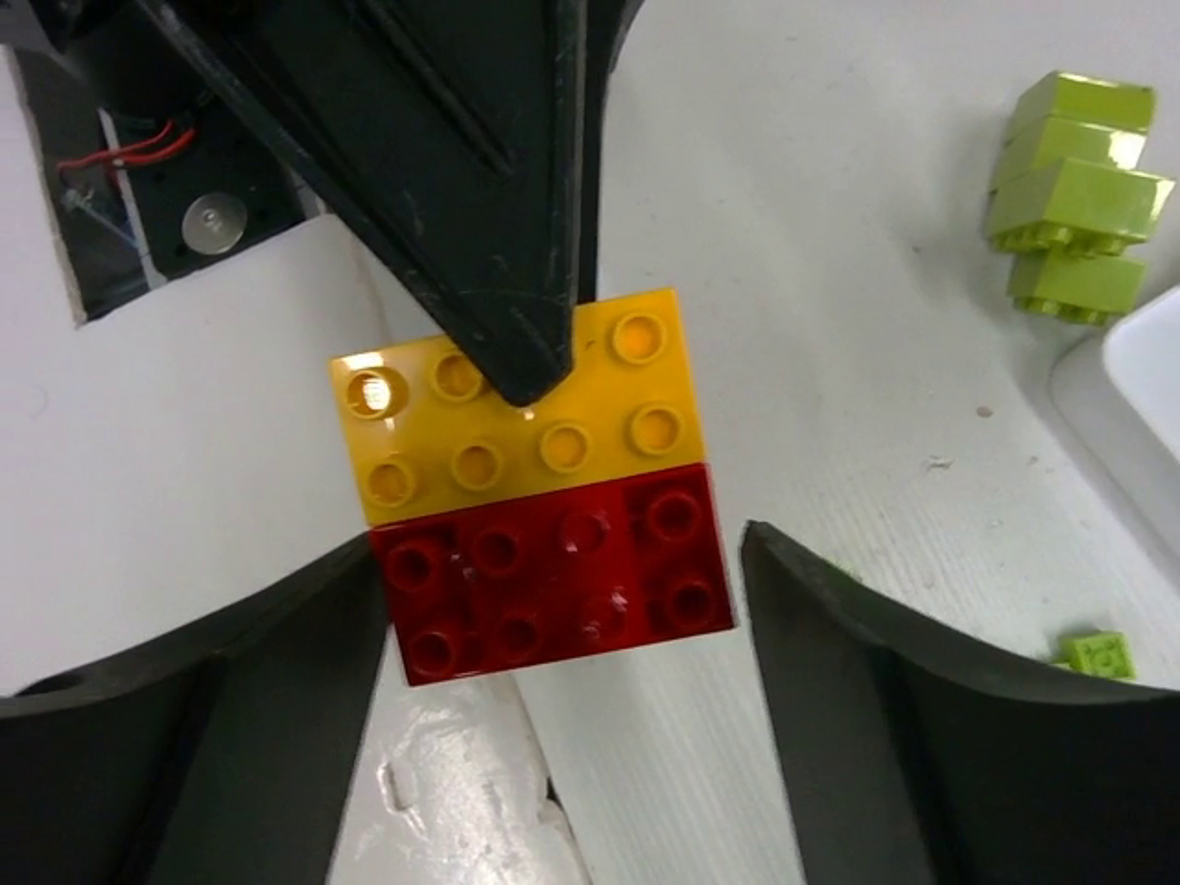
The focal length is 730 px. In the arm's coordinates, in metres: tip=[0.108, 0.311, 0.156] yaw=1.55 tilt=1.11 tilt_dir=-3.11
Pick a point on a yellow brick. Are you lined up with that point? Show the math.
Yellow brick: pixel (436, 441)
Spot straight below the gripper: (568, 541)
Gap right in the picture ≈ -0.020 m
Gap up in the picture ≈ 0.016 m
Picture right, in the arm's axes = (cos(yaw), sin(yaw)) = (cos(1.55), sin(1.55)) = (0.021, 1.000)
Picture up, in the arm's axes = (-sin(yaw), cos(yaw)) = (-1.000, 0.021)
Move = gap right · picture right + gap up · picture up = -0.020 · (0.021, 1.000) + 0.016 · (-1.000, 0.021) = (-0.016, -0.020) m
Goal = tip + move = (0.108, 0.311) + (-0.016, -0.020) = (0.092, 0.291) m
Distance to move = √((-0.016)² + (-0.020)²) = 0.026 m
Lined up (within 0.02 m)? 0.026 ≥ 0.02, so no
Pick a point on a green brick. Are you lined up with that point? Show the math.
Green brick: pixel (1075, 290)
Spot straight below the gripper: (568, 541)
Gap right in the picture ≈ 0.165 m
Gap up in the picture ≈ 0.093 m
Picture right, in the arm's axes = (cos(yaw), sin(yaw)) = (cos(1.55), sin(1.55)) = (0.021, 1.000)
Picture up, in the arm's axes = (-sin(yaw), cos(yaw)) = (-1.000, 0.021)
Move = gap right · picture right + gap up · picture up = 0.165 · (0.021, 1.000) + 0.093 · (-1.000, 0.021) = (-0.090, 0.167) m
Goal = tip + move = (0.108, 0.311) + (-0.090, 0.167) = (0.018, 0.478) m
Distance to move = √((-0.090)² + 0.167²) = 0.190 m
Lined up (within 0.02 m)? 0.190 ≥ 0.02, so no
